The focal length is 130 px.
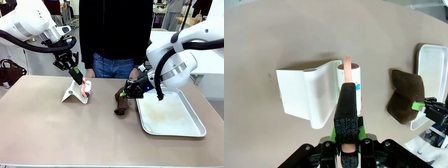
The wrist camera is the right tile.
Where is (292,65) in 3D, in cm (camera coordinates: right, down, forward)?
(-9.5, -4.1, 27.0)

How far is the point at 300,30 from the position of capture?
0.842 ft

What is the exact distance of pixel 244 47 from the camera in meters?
0.220

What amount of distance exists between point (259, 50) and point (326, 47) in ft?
0.488

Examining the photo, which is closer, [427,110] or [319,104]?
[319,104]

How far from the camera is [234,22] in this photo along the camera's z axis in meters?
0.194

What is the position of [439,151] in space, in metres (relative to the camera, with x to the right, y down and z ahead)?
(0.662, 0.434, 0.553)

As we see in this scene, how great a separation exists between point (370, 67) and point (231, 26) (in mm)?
361

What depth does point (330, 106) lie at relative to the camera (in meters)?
0.272

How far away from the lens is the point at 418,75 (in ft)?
1.032

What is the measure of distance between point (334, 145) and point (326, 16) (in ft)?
0.870

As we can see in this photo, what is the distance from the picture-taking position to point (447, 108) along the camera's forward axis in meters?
0.264

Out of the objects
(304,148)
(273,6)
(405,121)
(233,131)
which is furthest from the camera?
(405,121)

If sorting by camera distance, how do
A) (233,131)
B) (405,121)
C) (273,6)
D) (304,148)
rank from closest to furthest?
(304,148) < (273,6) < (233,131) < (405,121)

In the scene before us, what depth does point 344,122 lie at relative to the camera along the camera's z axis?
10.2cm

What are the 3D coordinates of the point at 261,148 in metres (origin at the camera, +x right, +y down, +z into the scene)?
(-0.210, 0.179, 0.291)

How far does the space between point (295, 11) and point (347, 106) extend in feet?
0.770

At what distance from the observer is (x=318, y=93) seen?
8.46 inches

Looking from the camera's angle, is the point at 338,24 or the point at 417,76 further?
the point at 417,76

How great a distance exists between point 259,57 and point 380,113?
1.259 feet

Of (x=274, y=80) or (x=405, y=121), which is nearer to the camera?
(x=274, y=80)

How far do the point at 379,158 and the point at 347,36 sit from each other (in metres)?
0.271

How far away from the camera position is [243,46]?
219 mm
